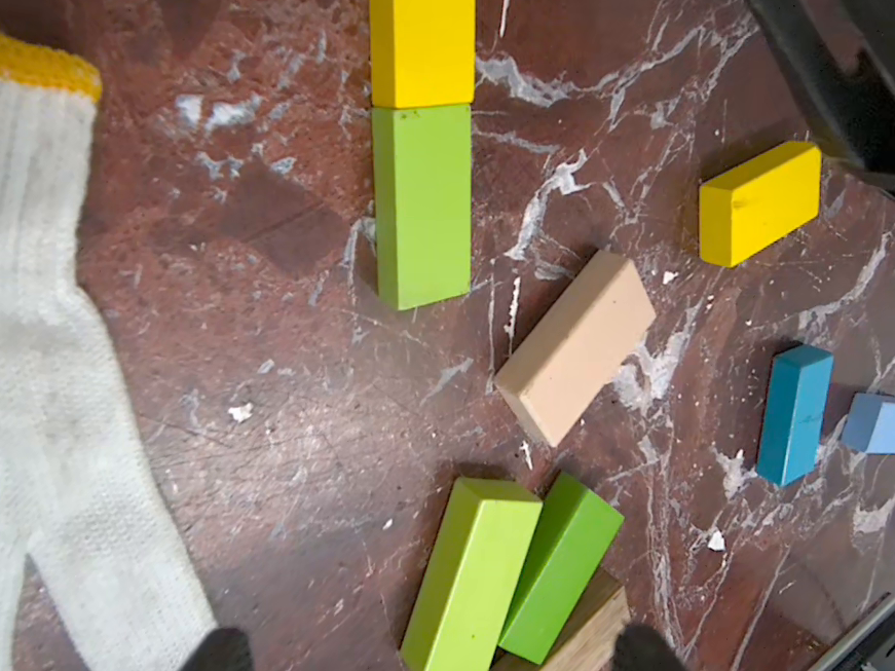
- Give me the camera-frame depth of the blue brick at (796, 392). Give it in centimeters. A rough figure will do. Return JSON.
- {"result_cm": 32}
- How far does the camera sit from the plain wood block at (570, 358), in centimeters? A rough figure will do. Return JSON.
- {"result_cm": 23}
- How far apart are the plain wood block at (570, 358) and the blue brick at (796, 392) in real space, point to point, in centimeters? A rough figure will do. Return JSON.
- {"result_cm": 16}
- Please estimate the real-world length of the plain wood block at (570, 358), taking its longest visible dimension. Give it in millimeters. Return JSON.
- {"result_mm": 62}
